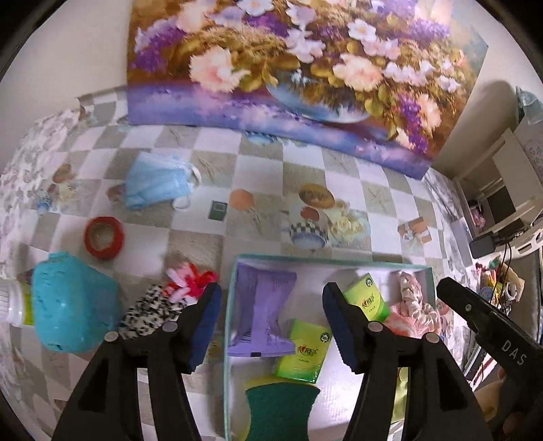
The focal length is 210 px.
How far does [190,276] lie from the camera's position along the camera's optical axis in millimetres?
190

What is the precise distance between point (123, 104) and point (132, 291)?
346 mm

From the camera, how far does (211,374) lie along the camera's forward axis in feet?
0.578

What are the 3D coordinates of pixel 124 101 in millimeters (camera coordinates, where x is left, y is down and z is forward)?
(279, -252, 264)

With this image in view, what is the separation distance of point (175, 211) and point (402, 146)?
0.394 metres

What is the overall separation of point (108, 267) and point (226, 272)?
0.148m

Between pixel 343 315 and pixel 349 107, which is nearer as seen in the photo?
pixel 343 315

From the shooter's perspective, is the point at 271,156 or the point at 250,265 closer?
the point at 250,265

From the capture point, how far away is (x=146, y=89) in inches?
8.79

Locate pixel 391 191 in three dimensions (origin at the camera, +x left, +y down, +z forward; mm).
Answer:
(-217, -74, 324)

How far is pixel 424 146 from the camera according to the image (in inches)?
11.78

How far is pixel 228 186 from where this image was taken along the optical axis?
0.852 feet

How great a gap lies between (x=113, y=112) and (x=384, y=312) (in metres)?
0.559

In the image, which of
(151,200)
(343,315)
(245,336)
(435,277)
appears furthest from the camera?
(435,277)

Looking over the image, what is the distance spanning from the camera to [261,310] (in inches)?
6.87

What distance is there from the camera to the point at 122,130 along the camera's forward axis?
0.859ft

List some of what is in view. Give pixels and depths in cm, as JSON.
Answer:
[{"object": "purple pouch", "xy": [261, 312], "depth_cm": 17.4}, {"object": "red tape roll", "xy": [103, 237], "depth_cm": 20.0}, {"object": "teal-rimmed box", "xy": [332, 262], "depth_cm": 22.7}]

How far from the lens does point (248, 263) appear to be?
220mm
